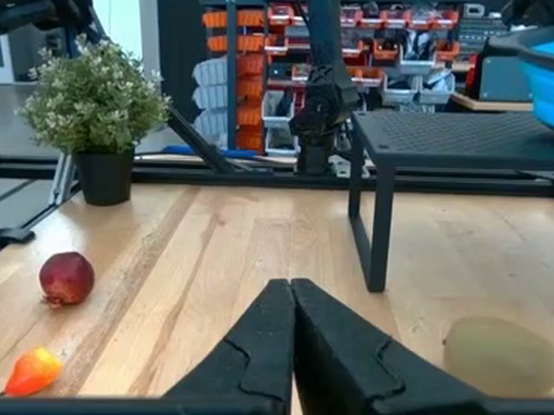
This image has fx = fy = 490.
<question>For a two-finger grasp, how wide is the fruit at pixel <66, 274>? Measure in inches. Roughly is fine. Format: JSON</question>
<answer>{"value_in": 2}</answer>
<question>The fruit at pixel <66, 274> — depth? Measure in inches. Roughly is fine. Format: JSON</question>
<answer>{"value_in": 17}</answer>
